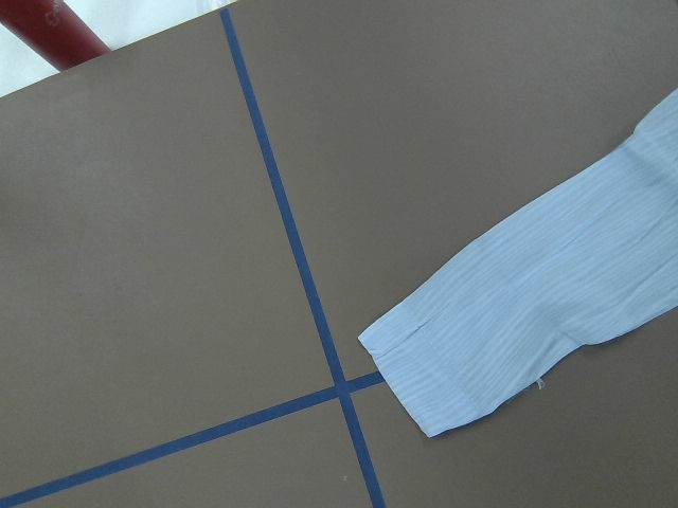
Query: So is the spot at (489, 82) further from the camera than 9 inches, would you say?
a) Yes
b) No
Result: a) Yes
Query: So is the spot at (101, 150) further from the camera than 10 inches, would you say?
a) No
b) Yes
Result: b) Yes
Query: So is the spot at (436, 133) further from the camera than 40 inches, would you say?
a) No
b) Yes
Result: a) No
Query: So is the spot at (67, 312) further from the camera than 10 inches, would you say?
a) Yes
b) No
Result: a) Yes
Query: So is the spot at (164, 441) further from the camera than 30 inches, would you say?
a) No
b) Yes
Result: a) No
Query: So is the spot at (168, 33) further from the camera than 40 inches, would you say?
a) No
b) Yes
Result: a) No
